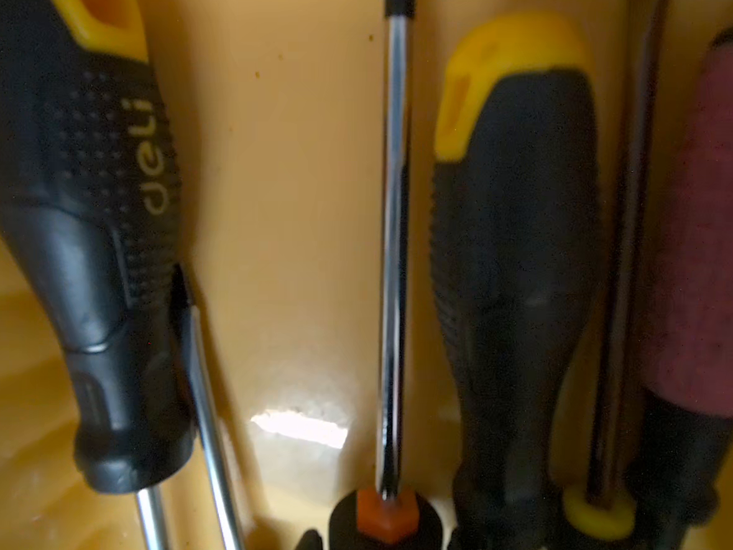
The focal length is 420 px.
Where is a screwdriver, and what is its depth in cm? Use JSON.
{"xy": [516, 228], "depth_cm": 6.2}
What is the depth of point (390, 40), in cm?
7.3
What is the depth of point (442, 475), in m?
0.099
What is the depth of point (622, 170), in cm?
7.5
